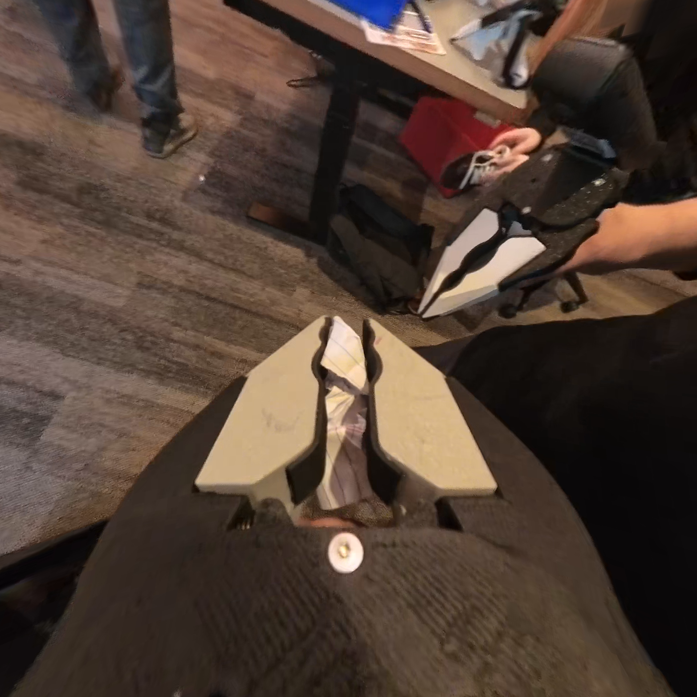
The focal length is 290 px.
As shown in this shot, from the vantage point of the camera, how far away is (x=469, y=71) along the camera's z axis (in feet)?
1.983

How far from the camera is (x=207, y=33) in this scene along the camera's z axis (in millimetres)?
1468

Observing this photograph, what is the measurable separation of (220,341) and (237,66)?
1.444 meters

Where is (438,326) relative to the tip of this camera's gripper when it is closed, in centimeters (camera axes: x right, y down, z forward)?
(38.3, -7.7, 109.5)

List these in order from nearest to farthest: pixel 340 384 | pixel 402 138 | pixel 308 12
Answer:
pixel 340 384
pixel 308 12
pixel 402 138

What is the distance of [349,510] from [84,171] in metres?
1.542

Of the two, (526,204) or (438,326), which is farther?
(438,326)

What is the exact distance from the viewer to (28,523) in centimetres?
73.4

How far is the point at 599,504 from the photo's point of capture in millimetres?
200

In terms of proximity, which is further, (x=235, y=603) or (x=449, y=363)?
(x=449, y=363)

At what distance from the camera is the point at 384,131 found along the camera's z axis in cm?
156.5

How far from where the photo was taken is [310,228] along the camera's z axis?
3.765 ft

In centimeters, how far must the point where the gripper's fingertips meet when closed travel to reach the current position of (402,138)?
174.7

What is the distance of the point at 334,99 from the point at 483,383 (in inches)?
31.54

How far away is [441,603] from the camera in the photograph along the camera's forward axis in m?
0.044

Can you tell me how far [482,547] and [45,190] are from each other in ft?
5.119

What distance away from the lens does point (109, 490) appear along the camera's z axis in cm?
79.4

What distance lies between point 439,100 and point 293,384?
171.3 cm

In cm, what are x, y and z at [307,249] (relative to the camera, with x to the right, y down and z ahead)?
(-17.0, -41.0, 120.9)

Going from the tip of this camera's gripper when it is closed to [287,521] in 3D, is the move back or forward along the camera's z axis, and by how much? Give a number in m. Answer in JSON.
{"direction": "back", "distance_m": 0.096}

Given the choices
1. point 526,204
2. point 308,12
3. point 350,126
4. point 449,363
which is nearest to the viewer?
point 526,204

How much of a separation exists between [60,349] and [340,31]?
108.8 cm

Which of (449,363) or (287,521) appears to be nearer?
(287,521)

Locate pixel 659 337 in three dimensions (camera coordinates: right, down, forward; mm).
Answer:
(234, -9, 220)

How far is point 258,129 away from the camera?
1.354 m

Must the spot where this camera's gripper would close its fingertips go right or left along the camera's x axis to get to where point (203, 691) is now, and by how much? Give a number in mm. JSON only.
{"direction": "left", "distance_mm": 18}

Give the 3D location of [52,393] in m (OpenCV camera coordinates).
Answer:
(-0.843, 0.128, 0.832)
